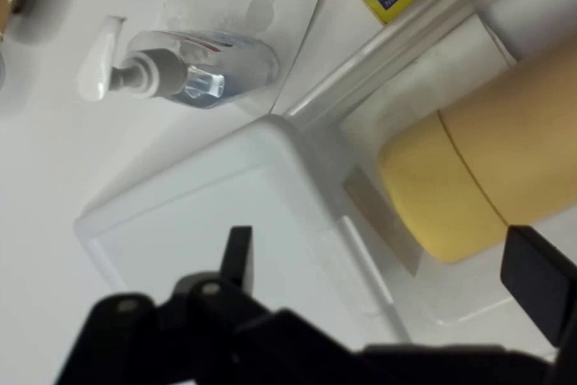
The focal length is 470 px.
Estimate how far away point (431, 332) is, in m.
0.406
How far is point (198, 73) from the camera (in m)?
0.281
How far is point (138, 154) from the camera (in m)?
0.449
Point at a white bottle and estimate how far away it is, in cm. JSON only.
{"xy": [199, 69], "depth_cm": 28.1}
